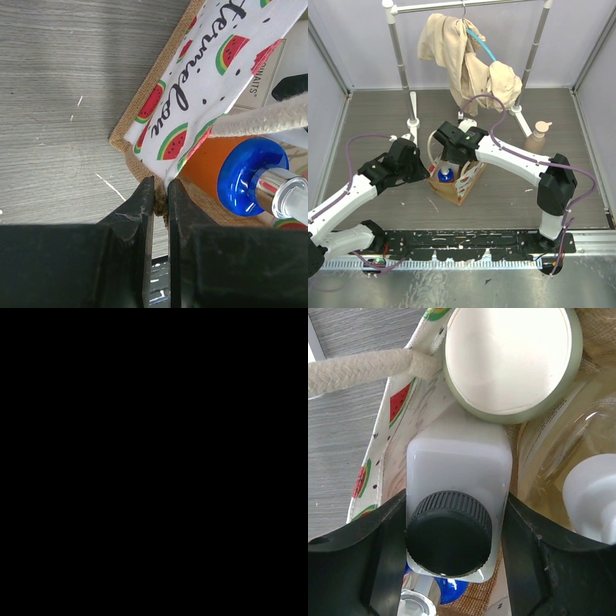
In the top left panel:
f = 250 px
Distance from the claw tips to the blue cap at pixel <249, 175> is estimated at 5.6 centimeters.
